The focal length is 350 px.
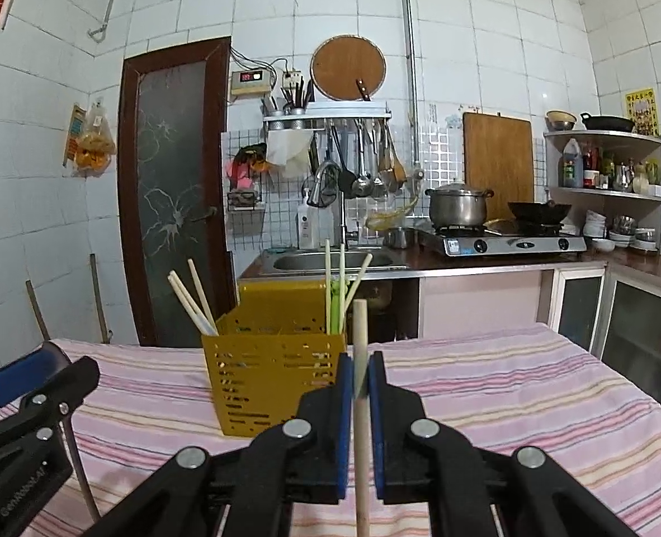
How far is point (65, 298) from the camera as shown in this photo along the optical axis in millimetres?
1365

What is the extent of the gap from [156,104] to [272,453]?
1.93m

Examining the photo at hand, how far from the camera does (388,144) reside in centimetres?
151.7

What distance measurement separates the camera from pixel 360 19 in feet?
4.71

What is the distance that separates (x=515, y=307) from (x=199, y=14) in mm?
2129

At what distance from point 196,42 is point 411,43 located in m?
1.12

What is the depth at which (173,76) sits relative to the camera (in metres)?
1.48

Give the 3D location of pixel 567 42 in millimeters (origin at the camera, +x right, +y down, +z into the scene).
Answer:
(1479, -1473, 1450)

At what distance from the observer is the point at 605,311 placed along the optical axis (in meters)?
1.16

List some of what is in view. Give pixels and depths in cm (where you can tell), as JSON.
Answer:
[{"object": "stove", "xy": [514, 243], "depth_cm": 118.8}, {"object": "sink", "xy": [306, 262]}]

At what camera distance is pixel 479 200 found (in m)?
1.24

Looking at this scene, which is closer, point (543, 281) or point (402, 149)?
point (543, 281)

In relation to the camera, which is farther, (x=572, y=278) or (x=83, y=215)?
(x=83, y=215)

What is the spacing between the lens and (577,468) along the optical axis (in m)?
0.23

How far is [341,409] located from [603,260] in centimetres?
158.8

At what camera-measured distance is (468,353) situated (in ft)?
1.63

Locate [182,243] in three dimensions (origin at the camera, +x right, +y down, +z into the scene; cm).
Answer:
(-76.9, -12.9, 167.1)
